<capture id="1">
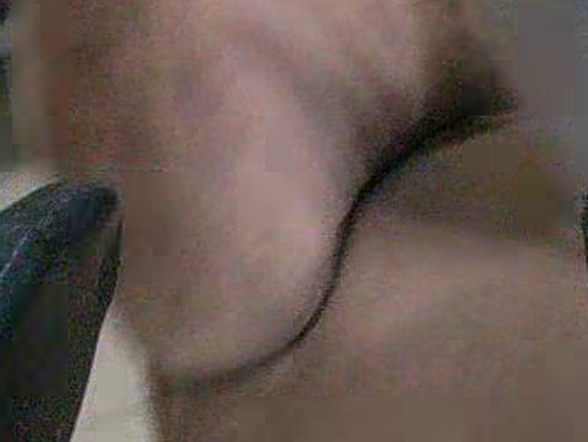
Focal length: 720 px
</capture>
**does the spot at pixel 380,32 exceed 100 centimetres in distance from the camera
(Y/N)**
N

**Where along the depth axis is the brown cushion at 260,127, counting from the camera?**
I'd estimate 37.4 centimetres.

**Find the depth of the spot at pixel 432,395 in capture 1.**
Roughly 42.4 centimetres.

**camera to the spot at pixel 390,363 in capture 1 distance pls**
Maybe 44.7 centimetres.

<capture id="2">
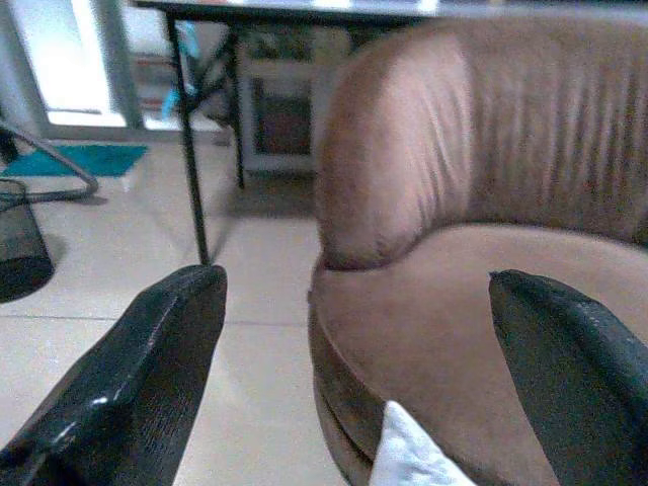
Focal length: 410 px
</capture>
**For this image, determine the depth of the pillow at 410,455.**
Approximately 40.3 centimetres.

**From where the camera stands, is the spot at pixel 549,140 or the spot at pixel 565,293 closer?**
The spot at pixel 565,293 is in front.

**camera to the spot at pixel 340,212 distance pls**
Maybe 58.9 centimetres.

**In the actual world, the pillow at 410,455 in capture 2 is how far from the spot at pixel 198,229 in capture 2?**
It comes to 86.7 centimetres.

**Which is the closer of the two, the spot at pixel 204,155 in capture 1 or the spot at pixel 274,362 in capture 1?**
The spot at pixel 204,155 in capture 1, I think.

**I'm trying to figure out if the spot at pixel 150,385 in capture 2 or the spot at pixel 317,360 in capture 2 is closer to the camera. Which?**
The spot at pixel 150,385 in capture 2 is closest.

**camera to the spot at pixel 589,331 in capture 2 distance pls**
Depth: 6.9 centimetres.

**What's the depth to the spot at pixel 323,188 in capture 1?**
Its depth is about 43.0 centimetres.

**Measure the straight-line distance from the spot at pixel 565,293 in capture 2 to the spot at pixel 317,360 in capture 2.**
I get 58.9 centimetres.

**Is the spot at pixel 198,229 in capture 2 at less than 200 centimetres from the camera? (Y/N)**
Y

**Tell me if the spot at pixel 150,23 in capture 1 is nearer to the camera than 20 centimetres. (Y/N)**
N

